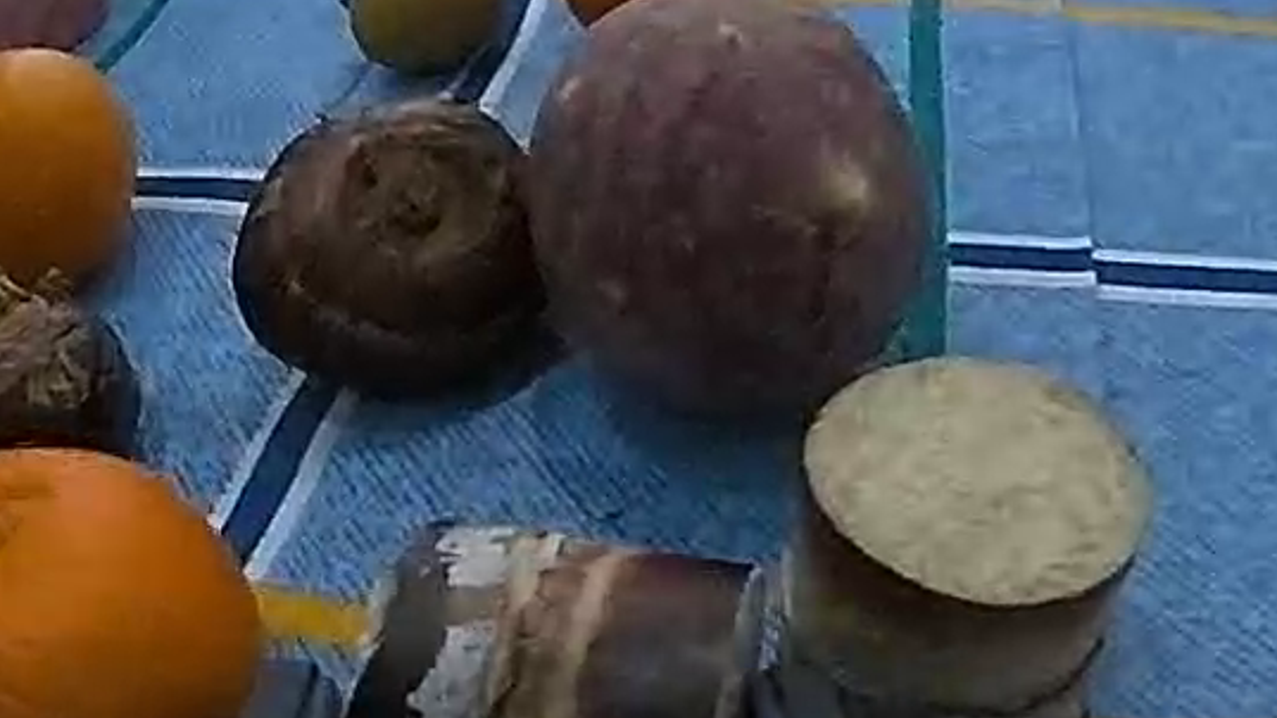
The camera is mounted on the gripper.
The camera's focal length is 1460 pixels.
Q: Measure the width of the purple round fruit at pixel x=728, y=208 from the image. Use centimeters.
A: Around 4.6 cm.
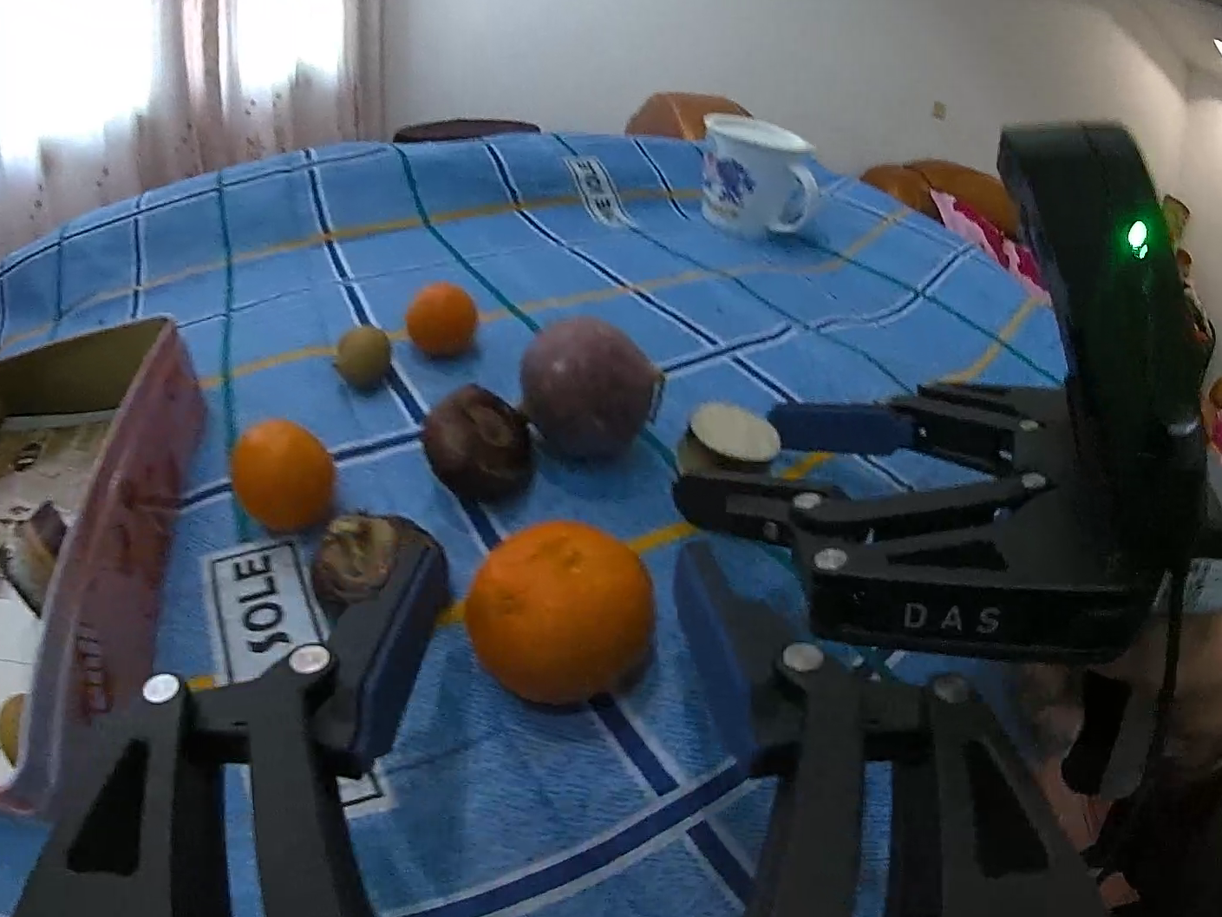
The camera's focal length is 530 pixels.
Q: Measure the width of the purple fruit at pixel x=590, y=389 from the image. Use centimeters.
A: Around 4.8 cm.
